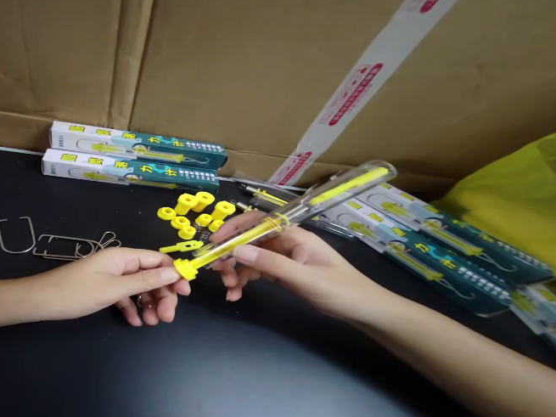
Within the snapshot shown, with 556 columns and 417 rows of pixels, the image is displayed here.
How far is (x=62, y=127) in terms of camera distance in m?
0.261

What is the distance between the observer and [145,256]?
0.625 feet

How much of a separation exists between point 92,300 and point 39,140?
0.304m

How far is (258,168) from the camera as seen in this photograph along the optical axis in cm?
45.1

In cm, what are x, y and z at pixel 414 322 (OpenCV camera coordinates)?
(8.0, 9.9, 23.7)

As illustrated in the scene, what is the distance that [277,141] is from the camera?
0.418 meters

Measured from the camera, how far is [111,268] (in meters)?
0.165

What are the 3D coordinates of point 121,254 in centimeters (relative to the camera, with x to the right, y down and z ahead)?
(-10.4, 4.4, 17.5)

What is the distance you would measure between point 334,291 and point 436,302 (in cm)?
28.3

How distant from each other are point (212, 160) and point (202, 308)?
0.792 ft

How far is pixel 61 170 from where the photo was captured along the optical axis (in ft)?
0.867

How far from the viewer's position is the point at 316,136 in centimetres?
43.1

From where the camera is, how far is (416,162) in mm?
531

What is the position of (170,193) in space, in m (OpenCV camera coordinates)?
(-0.128, -0.027, 0.346)

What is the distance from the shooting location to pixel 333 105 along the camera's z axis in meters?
0.398

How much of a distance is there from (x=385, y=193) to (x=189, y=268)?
1.120 feet

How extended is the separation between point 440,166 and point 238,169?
28.5 cm

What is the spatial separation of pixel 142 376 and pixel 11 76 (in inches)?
16.86
